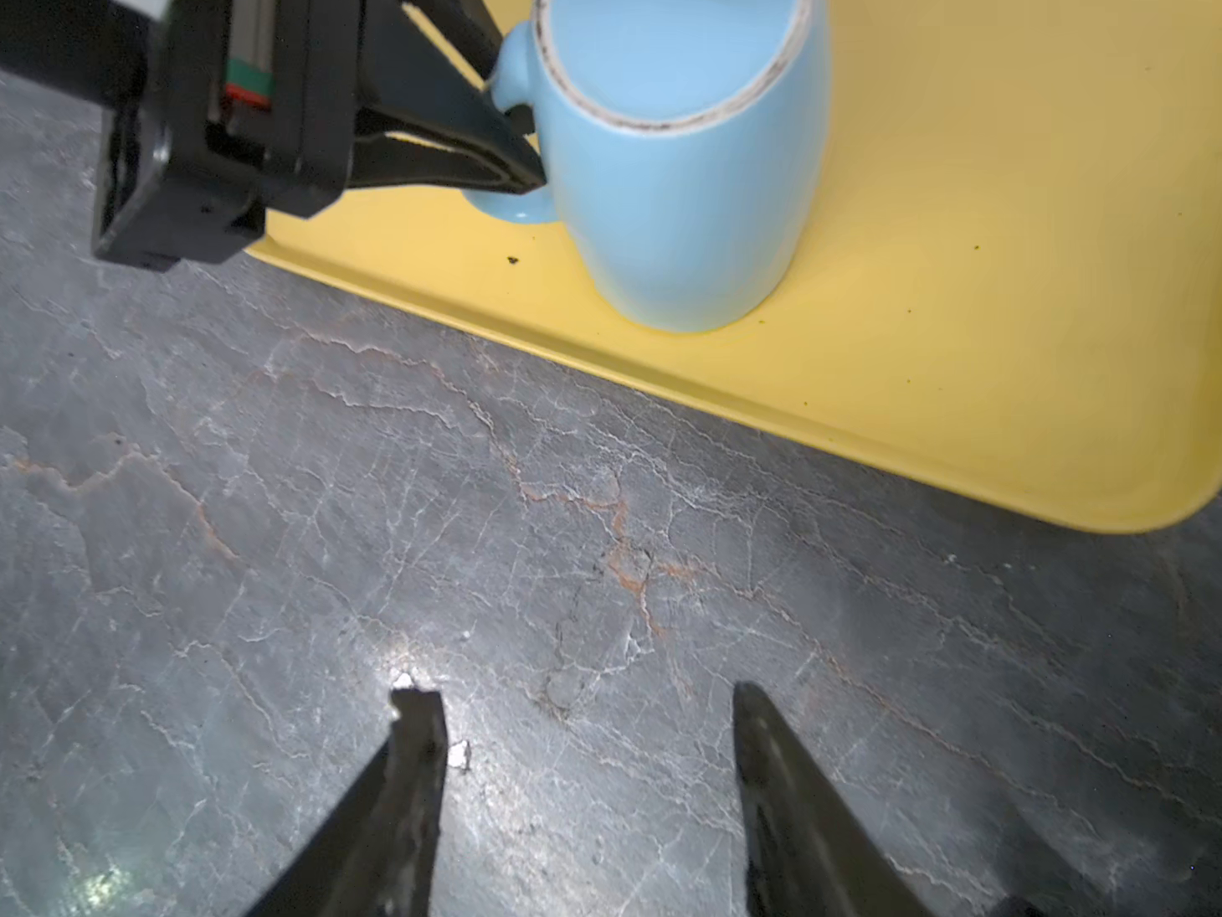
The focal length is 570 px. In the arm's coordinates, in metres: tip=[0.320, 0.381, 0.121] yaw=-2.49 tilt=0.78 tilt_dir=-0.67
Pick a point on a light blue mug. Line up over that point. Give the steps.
Light blue mug: pixel (666, 59)
Going straight down, the gripper lands at: (656, 650)
Offset right in the image ≈ 0.020 m
Offset up in the image ≈ 0.115 m
Image right, in the arm's axes = (cos(yaw), sin(yaw)) = (cos(-2.49), sin(-2.49)) = (-0.795, -0.606)
Image up, in the arm's axes = (-sin(yaw), cos(yaw)) = (0.606, -0.795)
Move = offset right · image right + offset up · image up = 0.020 · (-0.795, -0.606) + 0.115 · (0.606, -0.795) = (0.054, -0.104) m
New position = tip + move = (0.320, 0.381) + (0.054, -0.104) = (0.374, 0.277) m
Length of the move = √(0.054² + (-0.104)²) = 0.117 m
Lined up already (within 0.02 m)? 0.117 ≥ 0.02, so no
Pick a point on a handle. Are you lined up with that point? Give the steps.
Handle: pixel (510, 77)
Going straight down, the gripper lands at: (656, 650)
Offset right in the image ≈ -0.018 m
Offset up in the image ≈ 0.132 m
Image right, in the arm's axes = (cos(yaw), sin(yaw)) = (cos(-2.49), sin(-2.49)) = (-0.795, -0.606)
Image up, in the arm's axes = (-sin(yaw), cos(yaw)) = (0.606, -0.795)
Move = offset right · image right + offset up · image up = -0.018 · (-0.795, -0.606) + 0.132 · (0.606, -0.795) = (0.094, -0.094) m
New position = tip + move = (0.320, 0.381) + (0.094, -0.094) = (0.414, 0.287) m
Length of the move = √(0.094² + (-0.094)²) = 0.133 m
Lined up (within 0.02 m)? 0.133 ≥ 0.02, so no
